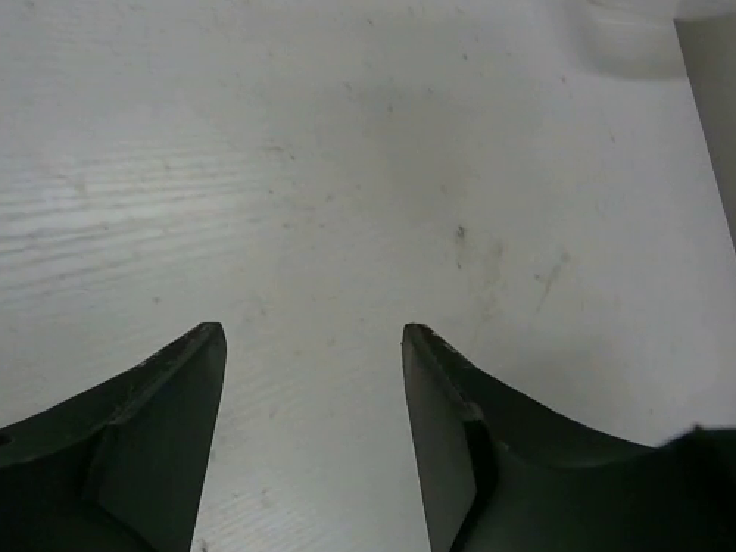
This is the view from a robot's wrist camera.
Of point x=255, y=44 and point x=55, y=125, the more distant from the viewpoint is point x=255, y=44.
The distance between the lens and point x=521, y=140 is 14.4 inches.
As the crow flies, point x=255, y=44 to point x=12, y=46 is 3.8 inches.
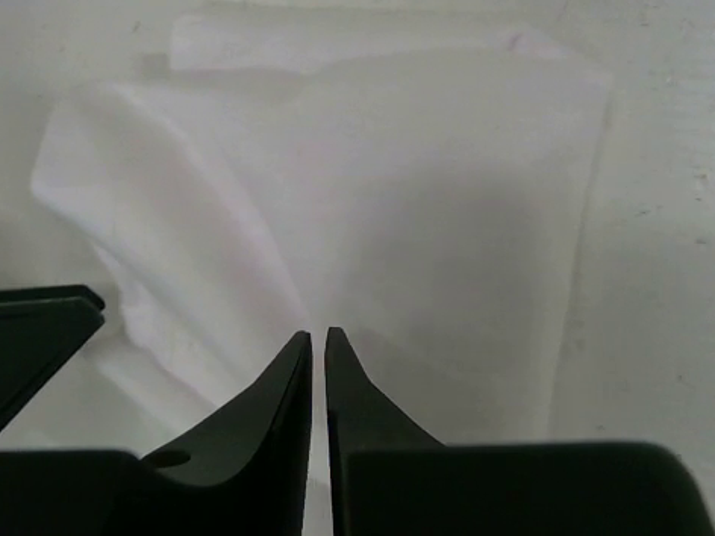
Of point x=594, y=438 and point x=276, y=233, the more distant from the viewpoint is point x=276, y=233.
The distance between the lens and point x=514, y=94 is 6.3 inches.
As the crow flies, point x=67, y=356 to point x=553, y=262 is 6.4 inches.
